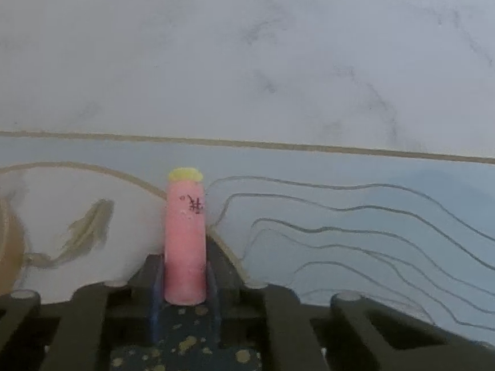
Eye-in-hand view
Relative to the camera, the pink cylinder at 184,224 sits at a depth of 6in.
